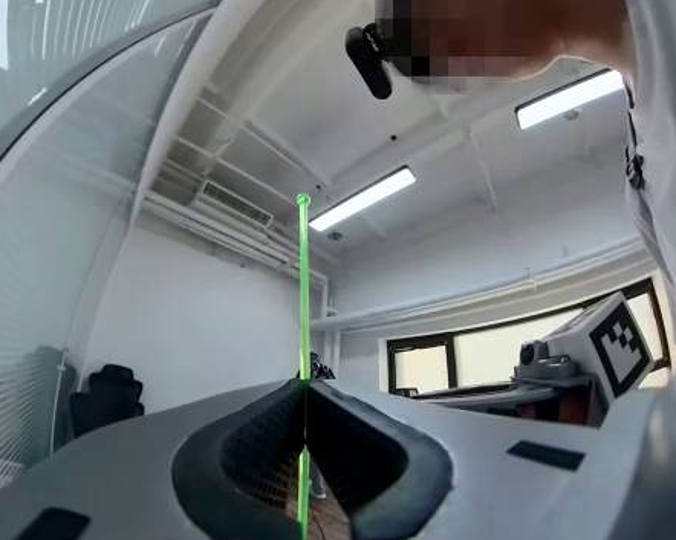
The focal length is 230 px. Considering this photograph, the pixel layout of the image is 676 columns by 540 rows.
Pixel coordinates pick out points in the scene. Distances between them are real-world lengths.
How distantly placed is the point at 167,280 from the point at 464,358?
12.153ft

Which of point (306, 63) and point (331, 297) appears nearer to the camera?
point (306, 63)

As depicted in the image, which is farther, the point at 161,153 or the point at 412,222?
the point at 412,222

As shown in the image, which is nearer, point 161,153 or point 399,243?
point 161,153

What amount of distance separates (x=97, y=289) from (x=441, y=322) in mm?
3588

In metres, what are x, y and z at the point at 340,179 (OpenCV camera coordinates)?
(0.044, -1.081, 2.668)

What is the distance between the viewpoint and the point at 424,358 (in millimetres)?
3034

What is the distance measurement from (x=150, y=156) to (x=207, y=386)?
91.97 inches

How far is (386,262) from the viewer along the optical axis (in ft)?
11.304

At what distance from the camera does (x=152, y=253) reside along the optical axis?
2.073 meters

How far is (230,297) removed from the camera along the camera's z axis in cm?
274.7

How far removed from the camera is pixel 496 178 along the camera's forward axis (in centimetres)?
247.6

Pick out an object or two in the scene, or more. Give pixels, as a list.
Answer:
- thin green star stick (305,322)

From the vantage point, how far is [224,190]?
2.121m

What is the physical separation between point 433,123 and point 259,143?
1789mm

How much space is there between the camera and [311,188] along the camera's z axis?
9.145ft

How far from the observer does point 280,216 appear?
319.8 centimetres

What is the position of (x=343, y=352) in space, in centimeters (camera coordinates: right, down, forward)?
(10.2, 129.3, 351.9)
